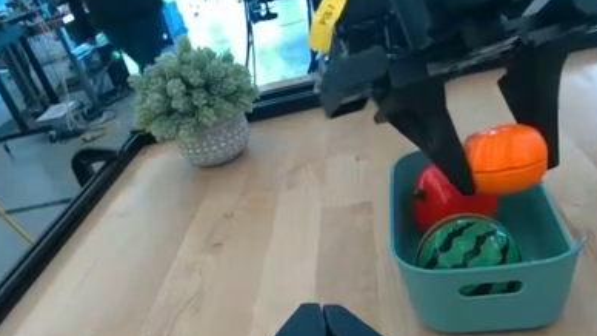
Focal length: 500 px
### What distance is the orange ball located at (506, 148) from the camera at, in cm? Tell me briefly.
The camera is 29.0 cm from the orange ball located at (506, 148).

### How far into the scene is the teal tupperware located at (526, 309), counting from the camera, in cm? Tell me briefly.
About 28.6 cm.

### I need the width of the orange ball located at (506, 148). I need it in cm. Tell me briefly.
Something like 4.3 cm.

